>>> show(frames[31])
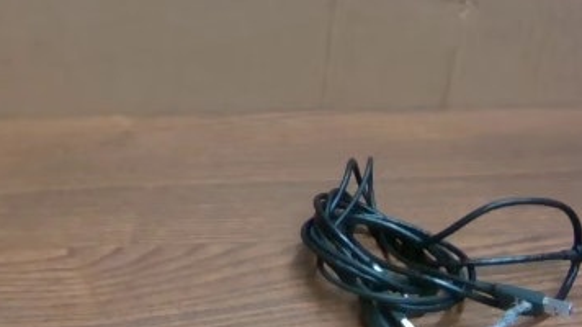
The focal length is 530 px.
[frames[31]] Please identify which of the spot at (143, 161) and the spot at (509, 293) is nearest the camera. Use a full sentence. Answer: Of the spot at (143, 161) and the spot at (509, 293), the lower depth value goes to the spot at (509, 293).
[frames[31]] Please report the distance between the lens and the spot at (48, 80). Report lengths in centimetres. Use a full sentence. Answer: The spot at (48, 80) is at a depth of 56.4 cm.
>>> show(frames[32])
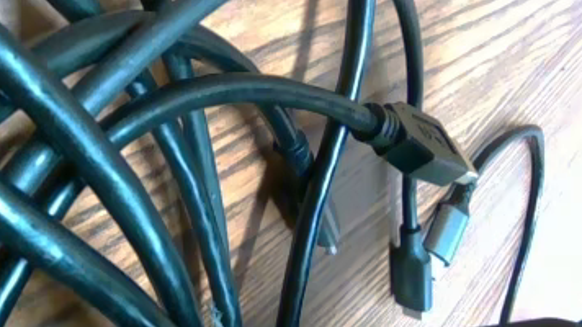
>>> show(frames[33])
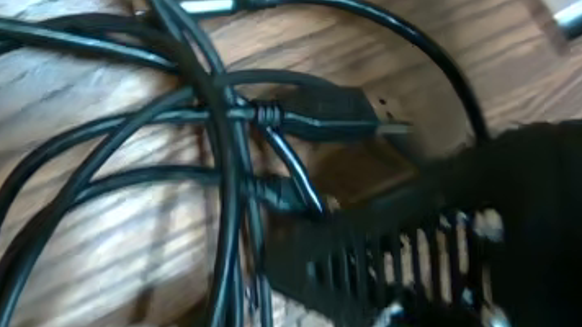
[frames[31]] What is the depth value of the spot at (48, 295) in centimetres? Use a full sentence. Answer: The depth of the spot at (48, 295) is 33.3 cm.
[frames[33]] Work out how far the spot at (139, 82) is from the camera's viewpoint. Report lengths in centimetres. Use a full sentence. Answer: The distance between the lens and the spot at (139, 82) is 15.1 cm.
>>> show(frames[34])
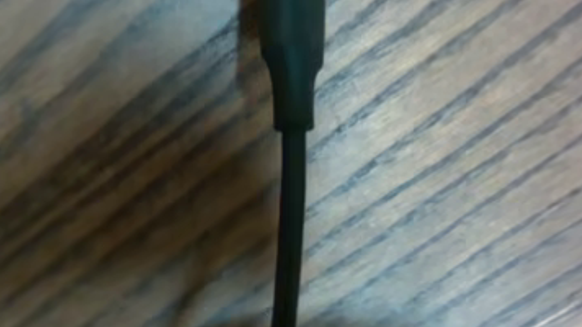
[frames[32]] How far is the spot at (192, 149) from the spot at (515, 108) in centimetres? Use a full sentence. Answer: The vector from the spot at (192, 149) to the spot at (515, 108) has a length of 18.9 cm.
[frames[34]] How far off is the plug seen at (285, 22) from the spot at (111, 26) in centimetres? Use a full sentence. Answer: The straight-line distance between the spot at (111, 26) and the plug seen at (285, 22) is 3.6 cm.
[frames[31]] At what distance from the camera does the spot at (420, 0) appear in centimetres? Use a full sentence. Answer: The range from the camera to the spot at (420, 0) is 60.7 cm.
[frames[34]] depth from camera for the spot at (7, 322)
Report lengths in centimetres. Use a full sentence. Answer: The spot at (7, 322) appears at a camera distance of 10.7 cm.
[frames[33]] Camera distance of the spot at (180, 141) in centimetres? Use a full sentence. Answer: Seen from the camera, the spot at (180, 141) lies at a depth of 15.8 cm.
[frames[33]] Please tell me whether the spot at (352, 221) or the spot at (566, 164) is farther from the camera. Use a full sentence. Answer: Of the pair the spot at (352, 221) and the spot at (566, 164), the one farther out is the spot at (352, 221).
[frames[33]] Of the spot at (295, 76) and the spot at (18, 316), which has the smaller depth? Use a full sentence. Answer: Between the spot at (295, 76) and the spot at (18, 316), the one more in the foreground is the spot at (18, 316).
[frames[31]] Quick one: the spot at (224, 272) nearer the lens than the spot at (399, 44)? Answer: yep
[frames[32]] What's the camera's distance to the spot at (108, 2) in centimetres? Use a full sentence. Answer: The distance from the camera to the spot at (108, 2) comes out to 7.6 cm.
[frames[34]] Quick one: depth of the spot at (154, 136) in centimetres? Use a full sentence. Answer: Looking through the camera, the spot at (154, 136) is about 10.8 cm away.
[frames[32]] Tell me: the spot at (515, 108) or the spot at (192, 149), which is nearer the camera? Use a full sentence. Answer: Between the spot at (192, 149) and the spot at (515, 108), the nearer to the camera turns out to be the spot at (192, 149).
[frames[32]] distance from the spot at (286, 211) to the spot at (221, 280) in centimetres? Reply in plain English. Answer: Straight-line distance, the spot at (286, 211) to the spot at (221, 280): 3.3 cm.
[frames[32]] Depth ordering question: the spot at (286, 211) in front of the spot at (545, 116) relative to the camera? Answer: yep
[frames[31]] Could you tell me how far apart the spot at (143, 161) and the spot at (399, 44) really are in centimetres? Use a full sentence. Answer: The vector from the spot at (143, 161) to the spot at (399, 44) has a length of 31.6 cm.
